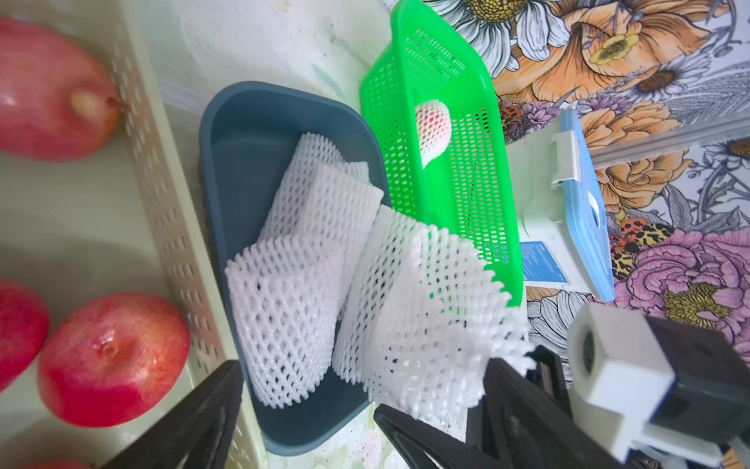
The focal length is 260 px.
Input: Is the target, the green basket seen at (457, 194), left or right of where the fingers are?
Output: right
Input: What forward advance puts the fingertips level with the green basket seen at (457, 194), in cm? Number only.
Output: 38.8
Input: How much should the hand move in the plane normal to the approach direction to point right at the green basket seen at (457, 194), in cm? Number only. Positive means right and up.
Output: 16.4, -7.8
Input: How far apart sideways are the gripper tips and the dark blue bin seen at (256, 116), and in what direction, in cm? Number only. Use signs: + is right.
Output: -9.1
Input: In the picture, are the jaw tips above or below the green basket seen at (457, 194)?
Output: Below
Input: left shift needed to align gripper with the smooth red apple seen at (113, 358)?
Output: Yep
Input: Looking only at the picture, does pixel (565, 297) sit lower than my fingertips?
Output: Nope
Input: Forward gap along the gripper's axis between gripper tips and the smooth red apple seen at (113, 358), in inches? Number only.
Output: 1.0
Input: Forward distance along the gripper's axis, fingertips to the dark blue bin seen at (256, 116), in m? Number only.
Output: 0.169
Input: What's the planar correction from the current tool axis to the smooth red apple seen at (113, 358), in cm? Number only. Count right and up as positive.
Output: -12.6, -2.5
